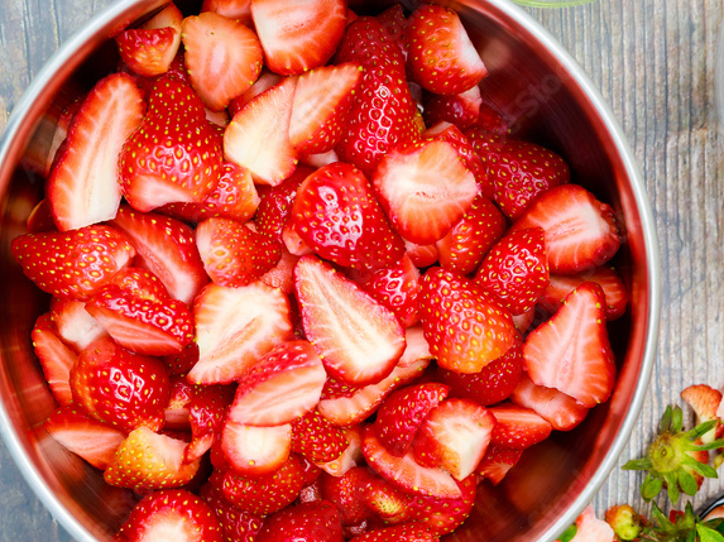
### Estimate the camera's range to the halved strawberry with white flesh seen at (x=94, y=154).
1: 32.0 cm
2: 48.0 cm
1

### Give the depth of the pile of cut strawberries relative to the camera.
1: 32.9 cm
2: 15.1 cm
1

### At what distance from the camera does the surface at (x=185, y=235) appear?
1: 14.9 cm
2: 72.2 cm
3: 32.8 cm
3

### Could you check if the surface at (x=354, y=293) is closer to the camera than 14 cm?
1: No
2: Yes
1

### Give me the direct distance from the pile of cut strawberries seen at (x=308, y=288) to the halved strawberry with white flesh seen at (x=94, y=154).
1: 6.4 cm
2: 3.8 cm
1

